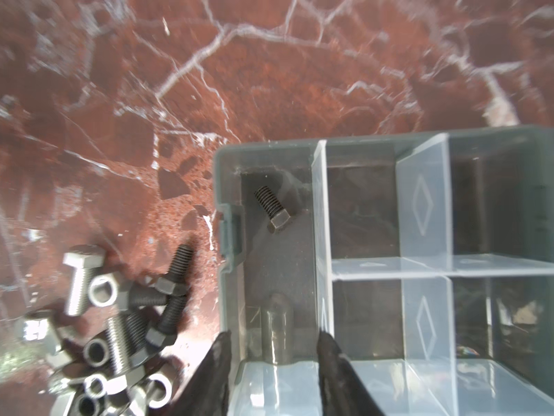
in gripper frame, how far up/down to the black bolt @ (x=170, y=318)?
Down by 6.3cm.
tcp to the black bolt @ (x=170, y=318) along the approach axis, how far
~6.5cm.
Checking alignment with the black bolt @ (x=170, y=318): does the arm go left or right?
Left.
